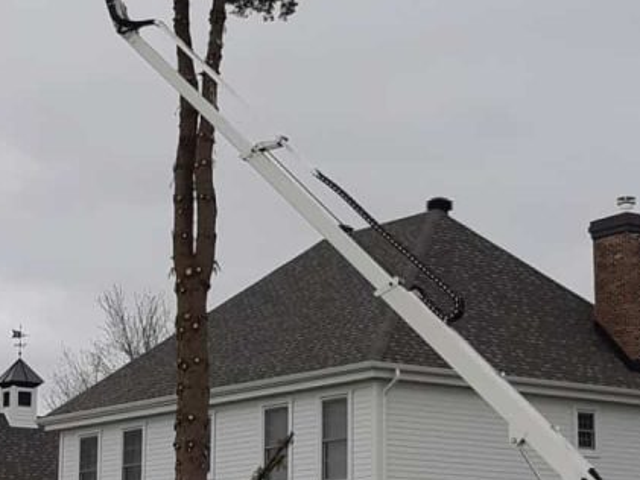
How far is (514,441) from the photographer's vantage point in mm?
12133

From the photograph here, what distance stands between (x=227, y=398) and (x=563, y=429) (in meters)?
6.02

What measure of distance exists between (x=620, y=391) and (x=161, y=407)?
860cm

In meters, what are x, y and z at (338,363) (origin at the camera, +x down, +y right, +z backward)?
(2.06, 0.30, -27.18)

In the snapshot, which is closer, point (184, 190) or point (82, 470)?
point (184, 190)

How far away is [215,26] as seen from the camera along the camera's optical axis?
21.4 meters

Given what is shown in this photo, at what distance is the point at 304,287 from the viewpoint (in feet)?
105

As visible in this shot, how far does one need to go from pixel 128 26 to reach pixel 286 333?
45.6ft

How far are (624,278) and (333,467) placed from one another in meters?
6.64

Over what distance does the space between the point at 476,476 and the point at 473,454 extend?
0.36 m

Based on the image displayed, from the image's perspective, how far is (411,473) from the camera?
2697 centimetres

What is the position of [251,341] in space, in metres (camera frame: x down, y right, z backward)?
(1.92, -1.30, -30.99)

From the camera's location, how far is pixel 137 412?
31.8 metres

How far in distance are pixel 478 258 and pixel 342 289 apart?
2.82 m

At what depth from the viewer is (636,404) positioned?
29739 mm

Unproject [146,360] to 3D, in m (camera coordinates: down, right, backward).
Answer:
(2.51, -3.59, -33.82)

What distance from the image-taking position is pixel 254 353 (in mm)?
30264

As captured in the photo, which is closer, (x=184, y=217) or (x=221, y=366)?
(x=184, y=217)

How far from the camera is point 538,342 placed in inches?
1168

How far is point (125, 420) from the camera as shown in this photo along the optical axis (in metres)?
32.5

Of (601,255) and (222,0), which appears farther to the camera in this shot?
(601,255)
